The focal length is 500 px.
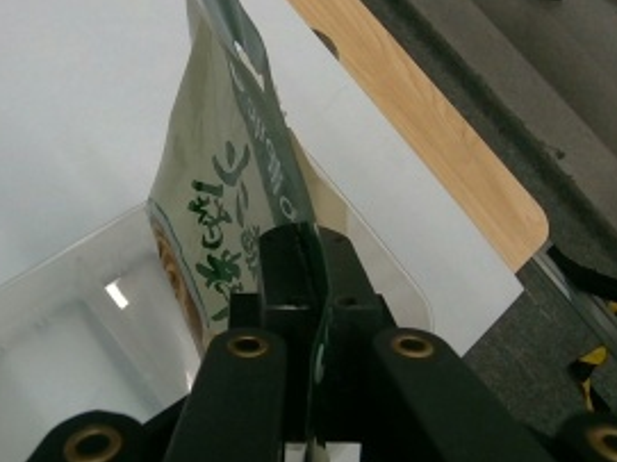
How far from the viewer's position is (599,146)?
146.5 centimetres

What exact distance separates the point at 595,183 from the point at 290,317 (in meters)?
1.538

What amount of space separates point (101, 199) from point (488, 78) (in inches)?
52.50

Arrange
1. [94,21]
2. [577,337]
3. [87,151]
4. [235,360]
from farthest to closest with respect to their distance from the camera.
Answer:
[577,337] → [94,21] → [87,151] → [235,360]

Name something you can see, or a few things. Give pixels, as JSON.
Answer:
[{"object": "clear plastic bin", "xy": [1, 372]}]

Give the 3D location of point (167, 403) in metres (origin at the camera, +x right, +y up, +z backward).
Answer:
(-0.078, -0.096, -0.266)

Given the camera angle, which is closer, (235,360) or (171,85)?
(235,360)

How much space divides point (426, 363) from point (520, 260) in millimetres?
386

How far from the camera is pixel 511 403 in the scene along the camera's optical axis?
3.587ft

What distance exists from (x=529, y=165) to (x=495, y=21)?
469 millimetres

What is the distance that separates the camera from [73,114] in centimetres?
30.5

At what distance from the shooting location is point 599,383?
1.189m

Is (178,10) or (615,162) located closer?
(178,10)

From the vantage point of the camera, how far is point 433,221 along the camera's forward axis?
0.380 m

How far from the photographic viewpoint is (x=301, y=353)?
0.265ft

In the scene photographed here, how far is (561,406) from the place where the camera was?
44.66 inches

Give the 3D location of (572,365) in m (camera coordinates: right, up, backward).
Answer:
(0.591, -0.304, -1.179)

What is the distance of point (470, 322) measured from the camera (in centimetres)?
36.0
